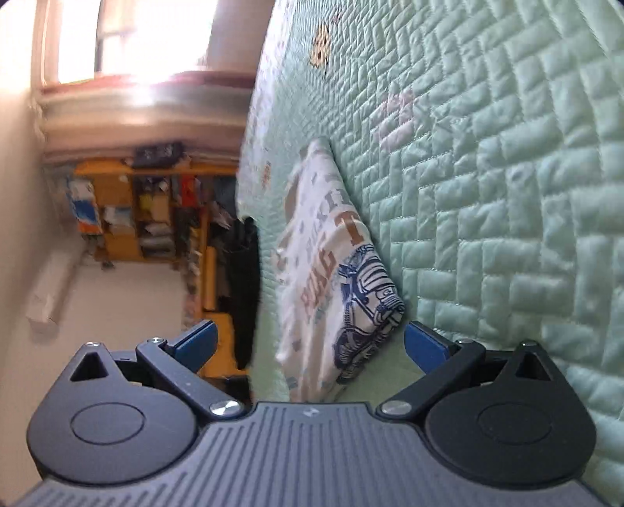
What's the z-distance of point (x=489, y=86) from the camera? 111 mm
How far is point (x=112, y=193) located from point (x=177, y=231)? 717 mm
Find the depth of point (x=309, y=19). 426 mm
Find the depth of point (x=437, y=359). 94 mm
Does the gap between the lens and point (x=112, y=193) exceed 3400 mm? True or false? false
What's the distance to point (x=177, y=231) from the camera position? 2457 mm
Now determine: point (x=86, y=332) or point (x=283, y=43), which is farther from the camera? point (x=86, y=332)
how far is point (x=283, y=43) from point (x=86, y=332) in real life 2431 mm
